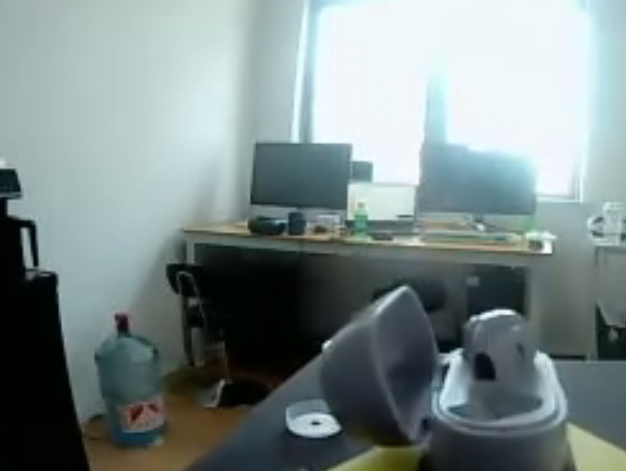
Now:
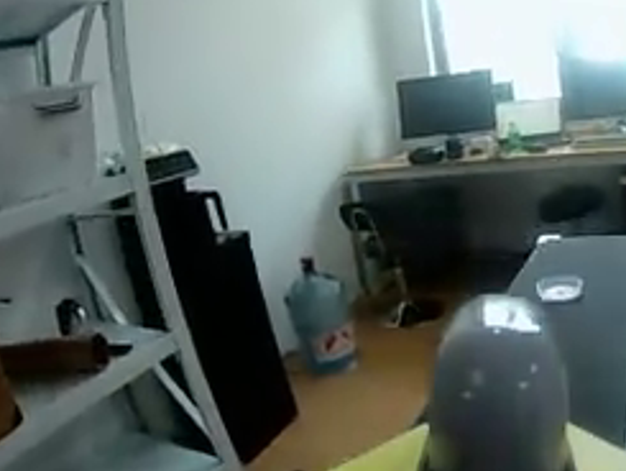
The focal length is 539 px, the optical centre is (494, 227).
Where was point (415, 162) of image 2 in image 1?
[255, 231]
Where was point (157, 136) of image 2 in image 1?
out of view
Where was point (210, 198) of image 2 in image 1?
[26, 228]
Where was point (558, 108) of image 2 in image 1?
[414, 197]
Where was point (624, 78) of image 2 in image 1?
[489, 172]
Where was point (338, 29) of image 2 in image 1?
[206, 75]
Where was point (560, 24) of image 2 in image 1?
[433, 108]
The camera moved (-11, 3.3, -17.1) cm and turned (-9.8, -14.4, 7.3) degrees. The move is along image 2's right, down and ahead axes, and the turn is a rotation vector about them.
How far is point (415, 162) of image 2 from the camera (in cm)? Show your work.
Match in image 1: (255, 231)
Lens distortion: too large to triangulate
Depth by eye ~ 258.9 cm
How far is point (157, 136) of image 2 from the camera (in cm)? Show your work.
Match in image 1: out of view, so can't triangulate
Depth by eye ~ 168.4 cm
